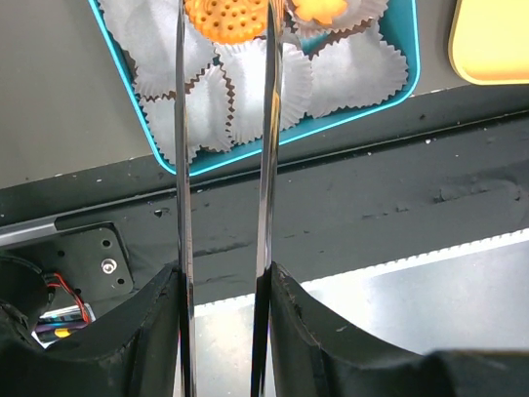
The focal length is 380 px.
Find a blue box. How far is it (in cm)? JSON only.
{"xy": [397, 26], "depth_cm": 25.0}
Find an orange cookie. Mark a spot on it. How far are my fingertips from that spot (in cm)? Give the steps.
Where the fingertips would meet: pixel (224, 272), depth ~ 14.9 cm
Orange cookie: pixel (319, 5), depth ~ 25.7 cm
Forward = object depth - fingertip depth = 25.7 - 14.9 = 10.8 cm
Right of the fingertips ~ 6.6 cm
Down from the fingertips ~ -16.7 cm
Straight-line distance = sqrt(forward**2 + right**2 + down**2) = sqrt(10.8**2 + 6.6**2 + (-16.7)**2) = 21.0 cm
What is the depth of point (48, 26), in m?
0.261
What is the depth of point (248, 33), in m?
0.171
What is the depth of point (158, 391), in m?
0.094
